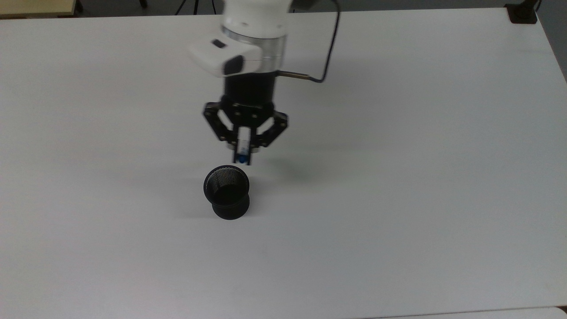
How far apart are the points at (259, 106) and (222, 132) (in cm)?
7.5
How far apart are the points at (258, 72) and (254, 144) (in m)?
0.123
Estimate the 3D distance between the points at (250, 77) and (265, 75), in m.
0.022
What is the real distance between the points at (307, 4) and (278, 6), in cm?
12.7
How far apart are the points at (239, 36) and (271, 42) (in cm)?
4.1
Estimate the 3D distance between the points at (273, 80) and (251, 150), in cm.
13.2
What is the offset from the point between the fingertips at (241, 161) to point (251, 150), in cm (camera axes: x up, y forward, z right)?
1.7, -2.2, 1.9
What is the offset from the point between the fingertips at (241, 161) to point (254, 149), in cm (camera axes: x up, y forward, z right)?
1.9, -2.4, 2.3
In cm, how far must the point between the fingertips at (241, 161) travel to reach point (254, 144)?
5.1
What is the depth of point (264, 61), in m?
0.513
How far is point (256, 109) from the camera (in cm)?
58.8
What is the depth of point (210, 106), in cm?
59.8
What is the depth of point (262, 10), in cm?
47.5
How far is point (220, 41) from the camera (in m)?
0.496
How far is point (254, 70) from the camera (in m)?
0.532
